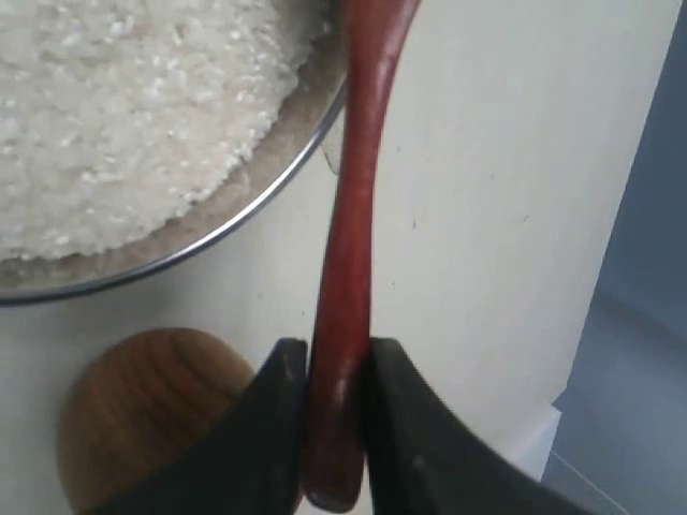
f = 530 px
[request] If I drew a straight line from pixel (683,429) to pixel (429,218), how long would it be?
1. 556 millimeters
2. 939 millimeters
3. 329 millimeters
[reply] 2
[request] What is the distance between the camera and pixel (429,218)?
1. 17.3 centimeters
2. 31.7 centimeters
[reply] 2
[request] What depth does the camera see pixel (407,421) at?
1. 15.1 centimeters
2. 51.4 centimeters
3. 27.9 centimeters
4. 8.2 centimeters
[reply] 4
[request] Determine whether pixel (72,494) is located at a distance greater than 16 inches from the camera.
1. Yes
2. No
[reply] 2
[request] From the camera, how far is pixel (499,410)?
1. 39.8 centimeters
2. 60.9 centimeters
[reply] 2
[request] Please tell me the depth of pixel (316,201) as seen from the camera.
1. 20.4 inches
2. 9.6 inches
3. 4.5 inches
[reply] 2
